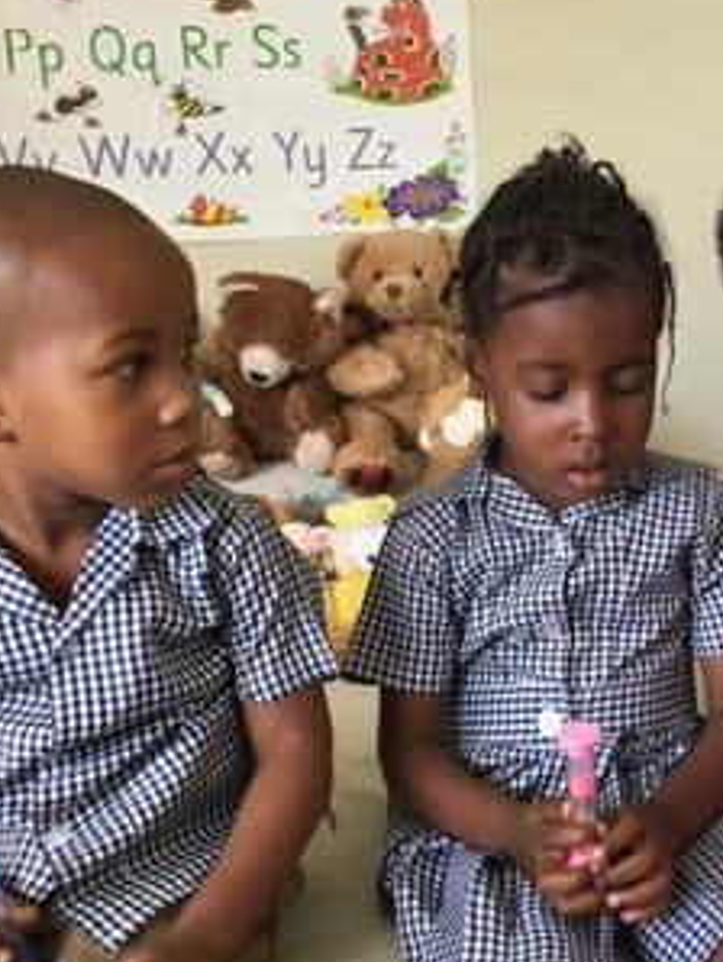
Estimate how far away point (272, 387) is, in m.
2.186
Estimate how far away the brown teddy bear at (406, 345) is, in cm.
223.2
